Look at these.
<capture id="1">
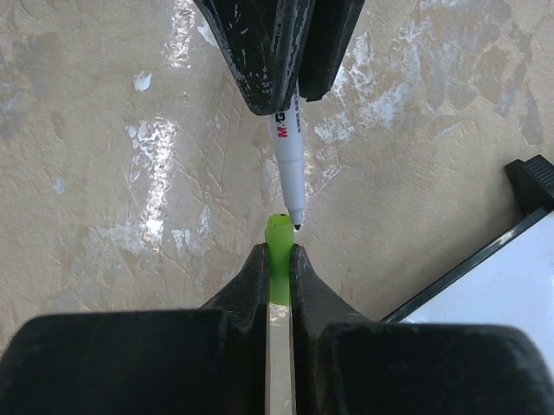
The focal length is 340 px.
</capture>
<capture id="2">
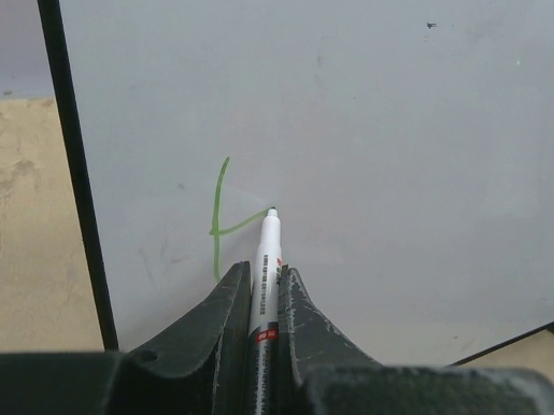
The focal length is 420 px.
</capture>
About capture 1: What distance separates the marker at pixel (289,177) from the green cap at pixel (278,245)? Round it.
3cm
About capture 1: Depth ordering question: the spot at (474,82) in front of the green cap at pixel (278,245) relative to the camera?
no
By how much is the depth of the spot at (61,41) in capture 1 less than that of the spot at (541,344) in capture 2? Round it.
30cm
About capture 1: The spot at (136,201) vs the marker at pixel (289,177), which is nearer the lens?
the marker at pixel (289,177)
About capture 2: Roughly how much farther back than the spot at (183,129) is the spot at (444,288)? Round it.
13cm
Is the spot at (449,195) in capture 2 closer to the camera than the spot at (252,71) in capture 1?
no
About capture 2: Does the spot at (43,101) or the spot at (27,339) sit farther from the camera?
the spot at (43,101)
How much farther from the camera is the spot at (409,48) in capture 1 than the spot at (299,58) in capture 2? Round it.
4cm
